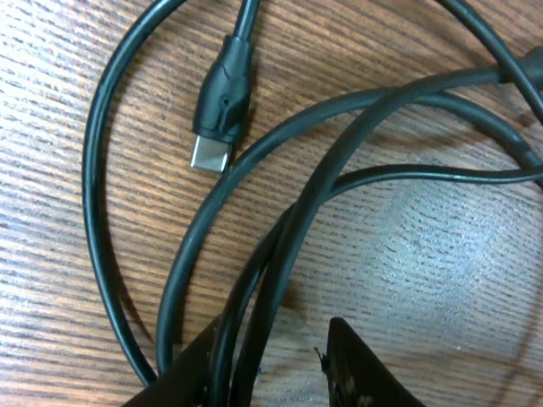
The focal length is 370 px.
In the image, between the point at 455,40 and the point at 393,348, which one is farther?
the point at 393,348

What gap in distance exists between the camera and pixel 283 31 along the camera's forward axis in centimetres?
8.2

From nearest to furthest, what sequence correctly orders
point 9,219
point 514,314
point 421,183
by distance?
1. point 9,219
2. point 421,183
3. point 514,314

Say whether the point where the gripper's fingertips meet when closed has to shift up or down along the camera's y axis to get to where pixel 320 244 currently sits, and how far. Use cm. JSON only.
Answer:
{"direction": "up", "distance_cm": 2.3}

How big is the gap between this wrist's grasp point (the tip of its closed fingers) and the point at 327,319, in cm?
1.7

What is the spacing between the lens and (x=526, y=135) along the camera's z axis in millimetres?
106

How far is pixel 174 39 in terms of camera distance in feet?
0.25

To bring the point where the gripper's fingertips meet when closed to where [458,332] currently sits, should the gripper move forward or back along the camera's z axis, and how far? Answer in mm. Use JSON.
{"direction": "forward", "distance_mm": 25}

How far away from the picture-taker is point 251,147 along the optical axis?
0.09m

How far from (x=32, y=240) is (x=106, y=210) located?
17 millimetres

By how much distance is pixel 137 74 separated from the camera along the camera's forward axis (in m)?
0.08

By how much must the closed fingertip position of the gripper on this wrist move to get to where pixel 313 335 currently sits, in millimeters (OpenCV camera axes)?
(10, 4, 10)

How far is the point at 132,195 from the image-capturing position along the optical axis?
0.273 feet

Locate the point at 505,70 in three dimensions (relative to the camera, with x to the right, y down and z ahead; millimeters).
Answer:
(61, -35, 93)

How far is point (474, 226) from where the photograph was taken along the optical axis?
110mm

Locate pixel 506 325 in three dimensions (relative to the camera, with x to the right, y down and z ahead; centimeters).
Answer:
(8.3, 4.3, 12.5)

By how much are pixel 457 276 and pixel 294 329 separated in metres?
0.06

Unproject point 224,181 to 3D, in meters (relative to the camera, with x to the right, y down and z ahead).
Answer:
(-0.011, -0.005, 0.086)

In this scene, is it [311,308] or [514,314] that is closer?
[311,308]

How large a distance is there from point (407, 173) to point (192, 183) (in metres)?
0.05

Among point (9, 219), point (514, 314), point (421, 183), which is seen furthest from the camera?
point (514, 314)

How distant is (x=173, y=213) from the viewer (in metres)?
0.09

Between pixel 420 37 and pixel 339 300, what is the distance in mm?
73

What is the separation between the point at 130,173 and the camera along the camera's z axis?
3.23 inches

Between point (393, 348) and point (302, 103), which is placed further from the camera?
point (393, 348)

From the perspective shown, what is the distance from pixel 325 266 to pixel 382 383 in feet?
0.14
